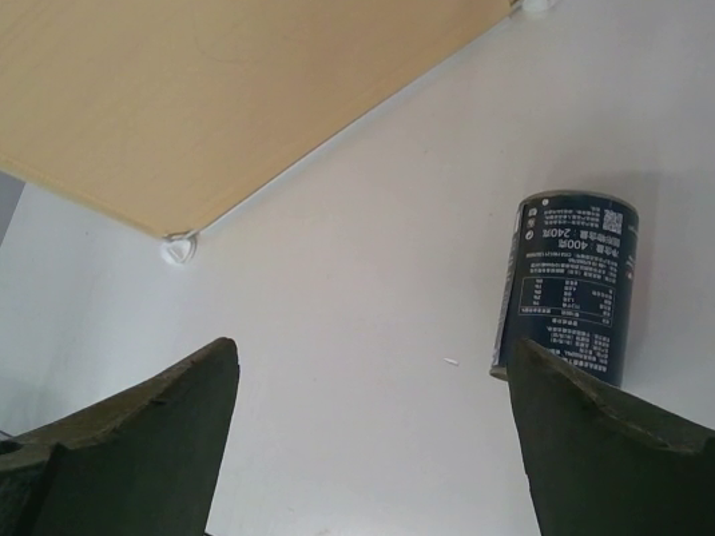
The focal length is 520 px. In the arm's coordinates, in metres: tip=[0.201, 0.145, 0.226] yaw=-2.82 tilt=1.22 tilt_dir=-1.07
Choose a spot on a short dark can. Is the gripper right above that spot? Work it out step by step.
Short dark can: pixel (568, 284)
Spot straight below the gripper: (521, 402)
Offset right in the picture ≈ 0.043 m
Offset up in the picture ≈ 0.057 m
Picture right, in the arm's axes = (cos(yaw), sin(yaw)) = (cos(-2.82), sin(-2.82)) = (-0.949, -0.316)
Picture up, in the arm's axes = (-sin(yaw), cos(yaw)) = (0.316, -0.949)
Move = offset right * picture right + offset up * picture up = 0.043 * (-0.949, -0.316) + 0.057 * (0.316, -0.949) = (-0.023, -0.068) m
Target = tip + move = (0.201, 0.145) + (-0.023, -0.068) = (0.178, 0.077) m
Distance to move = sqrt((-0.023)^2 + (-0.068)^2) = 0.072 m
Lined up (within 0.02 m)? 0.072 >= 0.02, so no
